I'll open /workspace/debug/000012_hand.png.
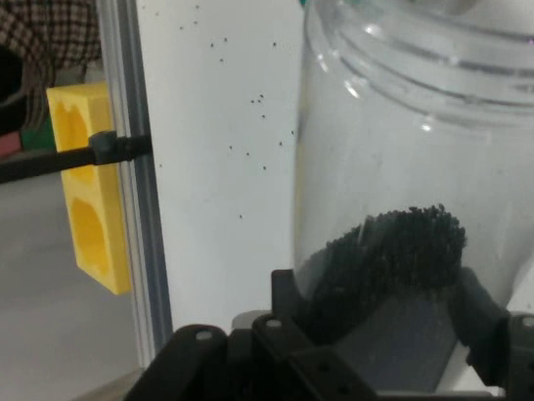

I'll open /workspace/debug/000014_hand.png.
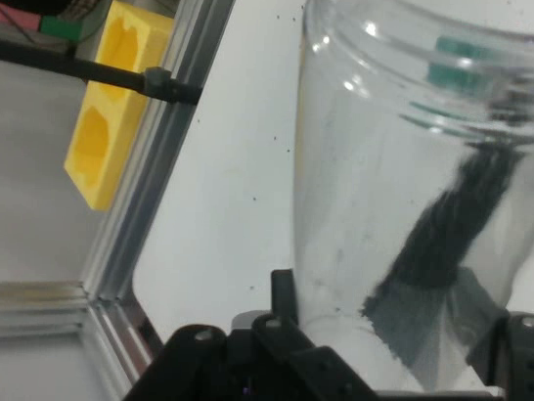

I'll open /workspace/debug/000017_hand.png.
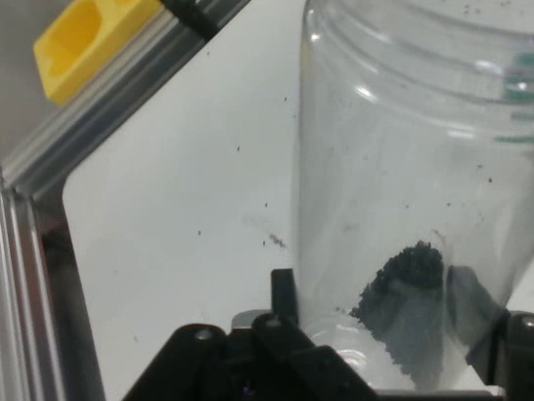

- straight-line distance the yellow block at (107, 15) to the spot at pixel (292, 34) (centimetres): 37.3
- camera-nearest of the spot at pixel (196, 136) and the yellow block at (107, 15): spot at pixel (196, 136)
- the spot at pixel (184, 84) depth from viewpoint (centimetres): 65.8
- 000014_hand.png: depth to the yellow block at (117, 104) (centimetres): 89.4
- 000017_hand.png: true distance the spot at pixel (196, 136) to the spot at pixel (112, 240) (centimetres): 14.1
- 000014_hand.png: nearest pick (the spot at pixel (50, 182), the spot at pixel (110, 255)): spot at pixel (110, 255)
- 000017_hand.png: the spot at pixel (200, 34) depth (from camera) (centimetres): 71.5
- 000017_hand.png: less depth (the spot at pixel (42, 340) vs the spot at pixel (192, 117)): spot at pixel (192, 117)
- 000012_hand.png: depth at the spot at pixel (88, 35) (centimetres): 130.4
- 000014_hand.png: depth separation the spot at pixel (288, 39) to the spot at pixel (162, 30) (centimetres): 27.1
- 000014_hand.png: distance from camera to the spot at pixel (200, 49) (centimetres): 81.5
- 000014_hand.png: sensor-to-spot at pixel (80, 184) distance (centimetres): 96.8
